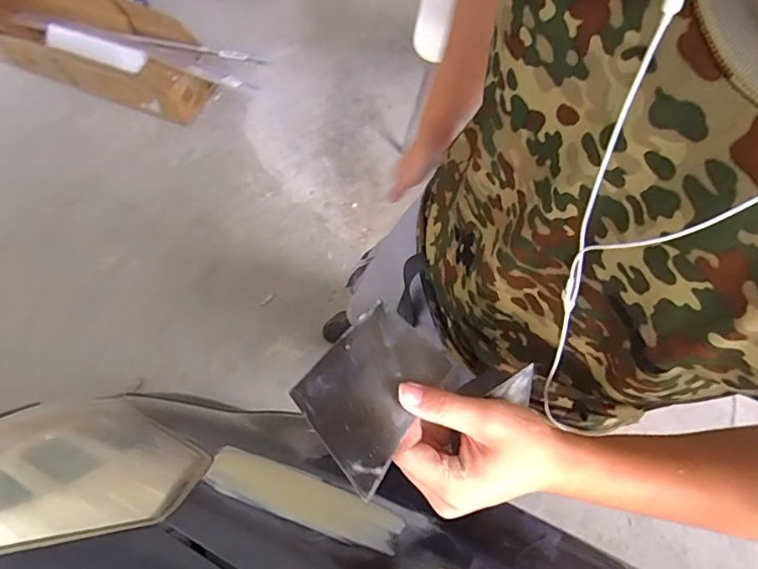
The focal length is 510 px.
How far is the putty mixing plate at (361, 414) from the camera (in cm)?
33.4
